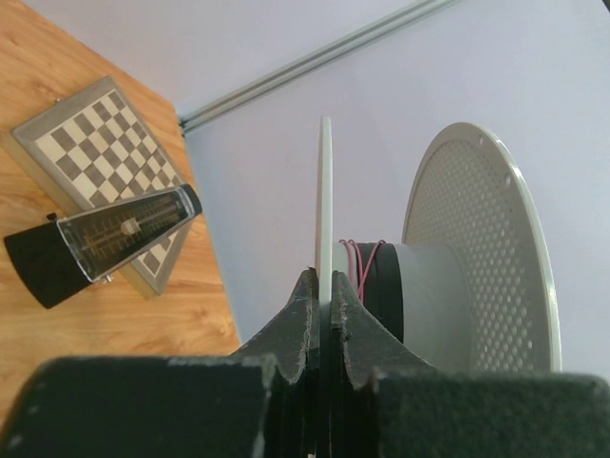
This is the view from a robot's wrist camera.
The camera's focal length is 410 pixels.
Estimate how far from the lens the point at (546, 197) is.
30.3 in

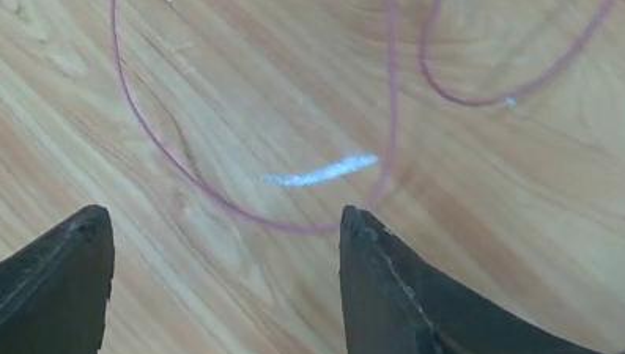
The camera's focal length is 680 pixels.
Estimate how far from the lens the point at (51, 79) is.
8.5 in

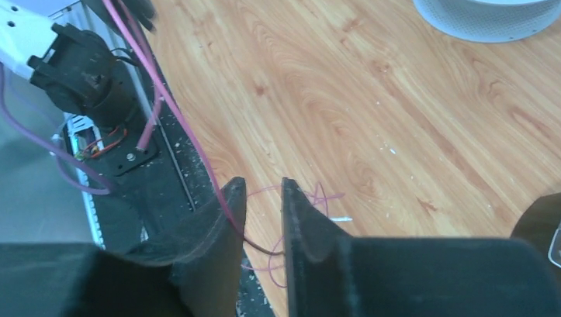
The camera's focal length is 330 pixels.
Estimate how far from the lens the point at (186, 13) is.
22.0 in

